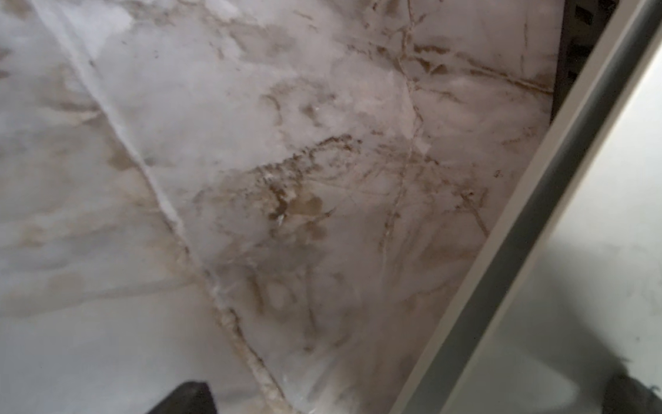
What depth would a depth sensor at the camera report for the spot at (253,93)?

Looks like 15.0 centimetres.

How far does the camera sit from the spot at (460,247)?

The camera is 15.6 centimetres from the spot at (460,247).

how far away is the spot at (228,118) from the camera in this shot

Estimated at 14.8 centimetres.

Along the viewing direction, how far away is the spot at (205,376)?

Somewhere near 14.0 centimetres.

